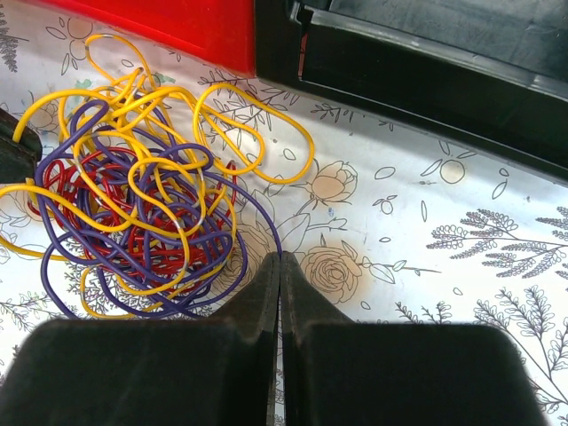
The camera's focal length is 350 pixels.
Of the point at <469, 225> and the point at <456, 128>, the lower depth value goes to the point at <456, 128>.
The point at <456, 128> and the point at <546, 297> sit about 8.4 centimetres from each other.
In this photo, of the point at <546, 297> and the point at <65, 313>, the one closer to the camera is the point at <546, 297>.
